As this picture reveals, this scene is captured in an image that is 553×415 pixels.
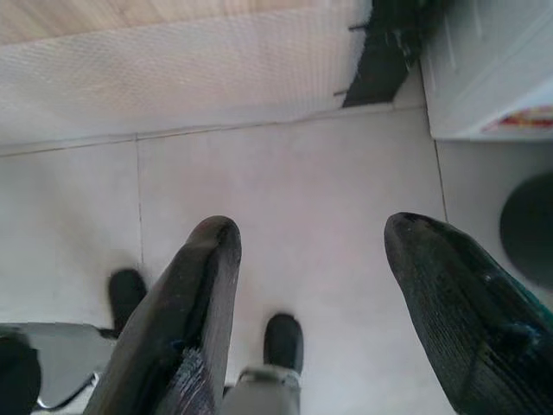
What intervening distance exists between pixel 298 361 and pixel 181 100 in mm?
492

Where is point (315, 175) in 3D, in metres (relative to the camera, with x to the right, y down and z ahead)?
(0.075, -0.054, 0.652)

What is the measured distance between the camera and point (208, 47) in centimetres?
43.6

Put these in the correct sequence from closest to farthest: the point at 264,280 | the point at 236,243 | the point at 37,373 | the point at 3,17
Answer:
the point at 236,243 < the point at 37,373 < the point at 3,17 < the point at 264,280

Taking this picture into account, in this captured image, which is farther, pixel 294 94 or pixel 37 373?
pixel 294 94

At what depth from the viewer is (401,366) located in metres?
0.614

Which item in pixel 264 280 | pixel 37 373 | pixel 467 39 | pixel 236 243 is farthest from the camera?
pixel 264 280

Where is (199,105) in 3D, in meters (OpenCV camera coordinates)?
(-0.137, -0.175, 0.619)

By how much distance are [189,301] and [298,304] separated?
23.65 inches

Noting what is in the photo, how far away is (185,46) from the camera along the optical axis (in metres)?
0.432

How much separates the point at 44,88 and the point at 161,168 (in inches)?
9.00

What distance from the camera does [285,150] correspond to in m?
0.659

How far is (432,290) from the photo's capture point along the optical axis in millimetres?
74

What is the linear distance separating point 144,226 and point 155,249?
5.1 centimetres

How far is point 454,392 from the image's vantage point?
2.72 inches

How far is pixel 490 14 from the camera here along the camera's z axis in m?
0.383

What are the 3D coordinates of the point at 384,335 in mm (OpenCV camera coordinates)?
(197, 237, 622)

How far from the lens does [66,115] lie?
624 millimetres

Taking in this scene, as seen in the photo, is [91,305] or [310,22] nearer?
[310,22]

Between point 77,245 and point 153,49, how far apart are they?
0.441 m

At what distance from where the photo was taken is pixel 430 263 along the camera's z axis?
0.074m

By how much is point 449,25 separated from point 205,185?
473 mm

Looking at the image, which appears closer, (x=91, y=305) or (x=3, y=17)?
(x=3, y=17)
